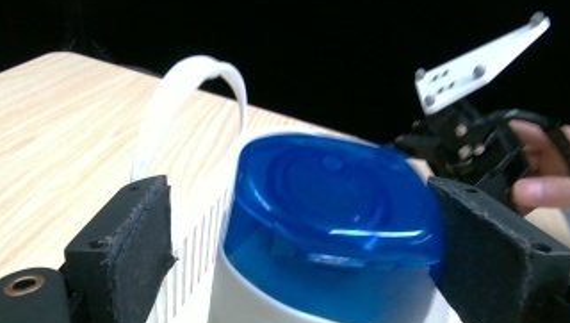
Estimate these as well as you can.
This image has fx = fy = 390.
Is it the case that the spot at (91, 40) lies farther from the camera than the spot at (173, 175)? Yes.
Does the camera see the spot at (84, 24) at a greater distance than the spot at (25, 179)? Yes.
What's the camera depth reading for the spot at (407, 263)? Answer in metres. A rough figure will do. About 0.08m.
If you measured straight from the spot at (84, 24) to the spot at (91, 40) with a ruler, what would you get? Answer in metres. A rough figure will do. About 0.06m.
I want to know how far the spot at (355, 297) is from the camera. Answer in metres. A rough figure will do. About 0.08m.
